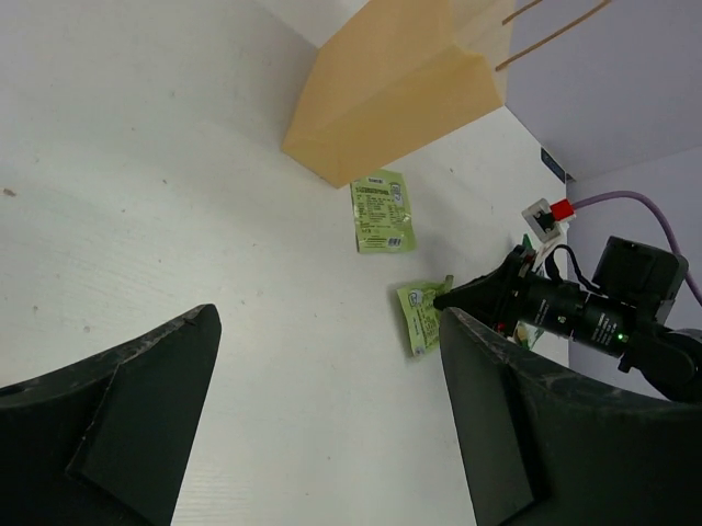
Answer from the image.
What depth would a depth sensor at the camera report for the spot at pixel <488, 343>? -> Around 10.4 cm.
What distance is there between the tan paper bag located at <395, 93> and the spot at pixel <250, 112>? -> Around 15.7 cm.
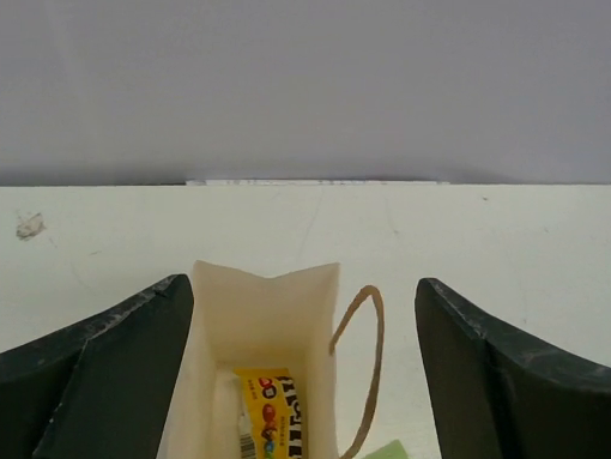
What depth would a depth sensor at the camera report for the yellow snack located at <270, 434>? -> Around 38.1 cm.
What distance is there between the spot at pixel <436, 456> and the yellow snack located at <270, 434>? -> Around 15.3 cm.
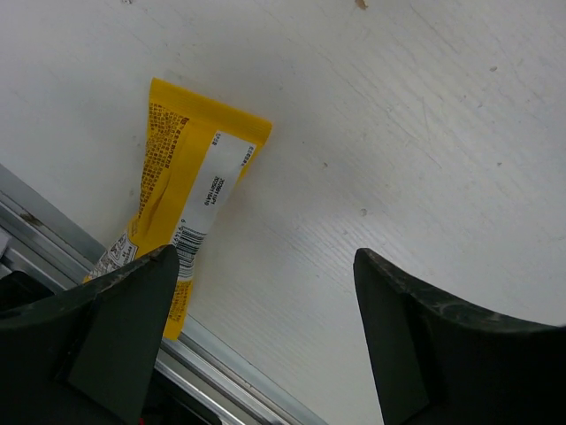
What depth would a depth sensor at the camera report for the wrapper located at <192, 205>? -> Around 18.0 cm.
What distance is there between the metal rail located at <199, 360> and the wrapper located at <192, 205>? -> Around 13.1 cm.
